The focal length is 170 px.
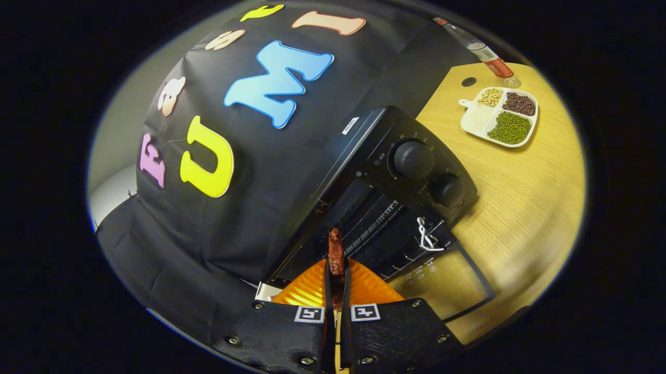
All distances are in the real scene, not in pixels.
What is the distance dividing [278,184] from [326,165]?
15.99 inches

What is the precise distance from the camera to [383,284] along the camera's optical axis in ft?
0.290

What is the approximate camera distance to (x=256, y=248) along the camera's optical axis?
2.297ft

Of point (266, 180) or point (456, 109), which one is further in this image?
point (266, 180)

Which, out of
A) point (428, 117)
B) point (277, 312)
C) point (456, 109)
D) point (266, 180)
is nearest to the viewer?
point (277, 312)

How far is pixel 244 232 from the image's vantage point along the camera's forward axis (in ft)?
2.176

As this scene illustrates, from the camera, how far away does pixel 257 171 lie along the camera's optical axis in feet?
1.735

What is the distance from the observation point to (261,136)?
47.2cm

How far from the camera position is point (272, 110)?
43.1 centimetres

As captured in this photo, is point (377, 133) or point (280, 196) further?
point (280, 196)

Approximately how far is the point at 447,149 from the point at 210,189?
2.490 ft

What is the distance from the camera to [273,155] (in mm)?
501

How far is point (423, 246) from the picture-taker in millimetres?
161

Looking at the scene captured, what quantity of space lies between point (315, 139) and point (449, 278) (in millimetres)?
482

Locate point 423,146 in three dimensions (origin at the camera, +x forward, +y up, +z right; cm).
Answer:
(12.3, 4.2, 7.5)

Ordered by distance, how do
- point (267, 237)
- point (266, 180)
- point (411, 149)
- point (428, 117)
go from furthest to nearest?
point (267, 237), point (266, 180), point (428, 117), point (411, 149)

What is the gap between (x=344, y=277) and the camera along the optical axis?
104 mm

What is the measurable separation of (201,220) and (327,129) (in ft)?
2.549

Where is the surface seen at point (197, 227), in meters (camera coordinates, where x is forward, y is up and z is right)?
(0.662, -0.229, -0.748)

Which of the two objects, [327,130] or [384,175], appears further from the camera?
[327,130]

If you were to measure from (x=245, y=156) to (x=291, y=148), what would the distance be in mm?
170

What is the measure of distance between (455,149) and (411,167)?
0.208 metres

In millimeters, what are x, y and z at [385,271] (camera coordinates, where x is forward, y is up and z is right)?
(200, -129, 70)
